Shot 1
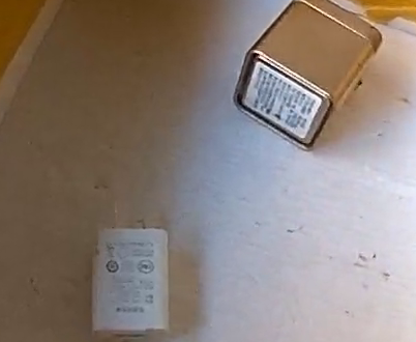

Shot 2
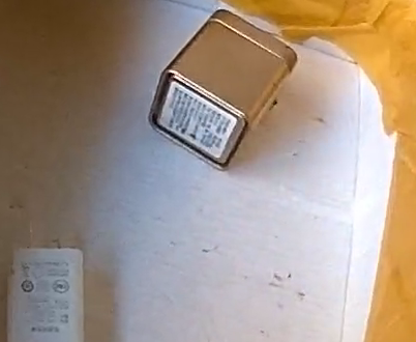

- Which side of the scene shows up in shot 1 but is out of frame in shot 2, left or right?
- Left.
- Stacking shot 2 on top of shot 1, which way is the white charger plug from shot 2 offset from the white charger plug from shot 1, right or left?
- Left.
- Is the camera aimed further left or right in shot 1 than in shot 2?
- Left.
